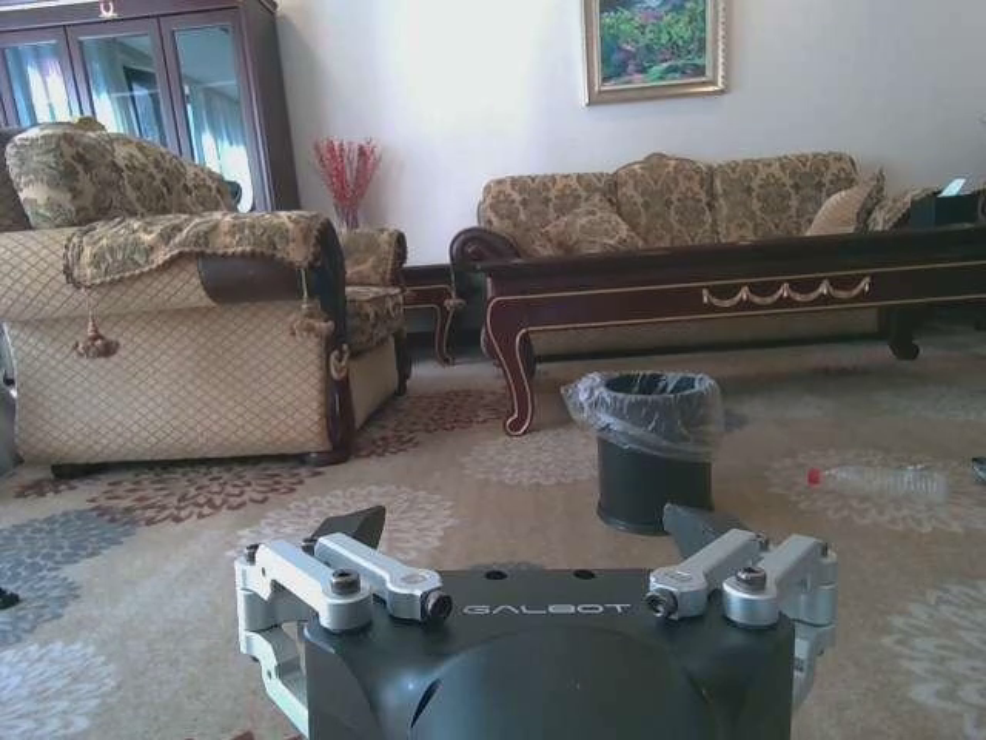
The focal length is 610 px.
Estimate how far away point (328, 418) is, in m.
1.60
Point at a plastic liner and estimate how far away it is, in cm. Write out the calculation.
Position in the image: (666, 415)
Edges: (569, 411), (723, 419)
Size in pixels = sqrt((723 - 569)^2 + (419 - 411)^2) = 154 px
Actual size: about 28.1 cm
Depth = focal length * actual size / size in pixels = 610 * 28.1 / 154 = 111.3 cm
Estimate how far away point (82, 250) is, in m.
1.41
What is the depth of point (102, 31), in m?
3.21
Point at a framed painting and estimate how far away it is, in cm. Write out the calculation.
Position in the image: (649, 47)
Edges: (586, 52), (724, 52)
Size in pixels = 724 - 586 = 138 px
Actual size: about 78.7 cm
Depth = focal length * actual size / size in pixels = 610 * 78.7 / 138 = 347.9 cm
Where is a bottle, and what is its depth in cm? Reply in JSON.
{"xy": [915, 481], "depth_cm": 118.5}
